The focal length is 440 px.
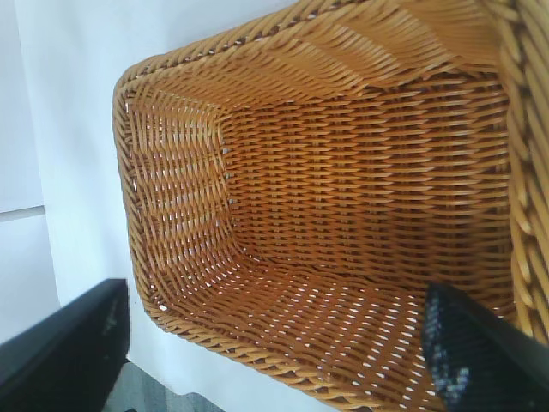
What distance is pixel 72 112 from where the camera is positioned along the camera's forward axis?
539 millimetres

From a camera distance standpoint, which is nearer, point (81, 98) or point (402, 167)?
point (402, 167)

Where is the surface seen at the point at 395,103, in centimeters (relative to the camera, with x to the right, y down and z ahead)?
(6.5, -5.2, 24.6)

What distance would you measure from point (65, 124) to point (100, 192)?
0.110 m

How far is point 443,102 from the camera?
9.00 inches

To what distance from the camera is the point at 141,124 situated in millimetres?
290

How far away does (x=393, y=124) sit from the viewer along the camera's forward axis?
0.248 m

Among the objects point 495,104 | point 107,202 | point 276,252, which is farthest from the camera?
point 107,202

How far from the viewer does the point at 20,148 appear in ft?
2.039

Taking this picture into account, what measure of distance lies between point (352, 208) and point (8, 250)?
21.59 inches

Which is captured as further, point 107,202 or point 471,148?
point 107,202

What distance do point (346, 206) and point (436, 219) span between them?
5.7 cm

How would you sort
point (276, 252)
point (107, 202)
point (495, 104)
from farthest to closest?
point (107, 202)
point (276, 252)
point (495, 104)

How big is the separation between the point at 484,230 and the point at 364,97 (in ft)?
0.320

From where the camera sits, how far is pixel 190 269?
31.6cm

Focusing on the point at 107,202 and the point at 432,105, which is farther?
the point at 107,202

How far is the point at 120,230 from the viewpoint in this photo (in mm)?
496

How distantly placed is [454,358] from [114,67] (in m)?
0.454

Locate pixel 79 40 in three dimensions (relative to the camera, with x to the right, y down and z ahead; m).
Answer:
(-0.225, -0.177, 0.506)

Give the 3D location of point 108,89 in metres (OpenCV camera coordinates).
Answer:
(-0.182, -0.115, 0.479)

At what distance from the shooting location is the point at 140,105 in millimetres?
287

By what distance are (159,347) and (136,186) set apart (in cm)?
25.8

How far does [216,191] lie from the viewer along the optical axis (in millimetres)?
337
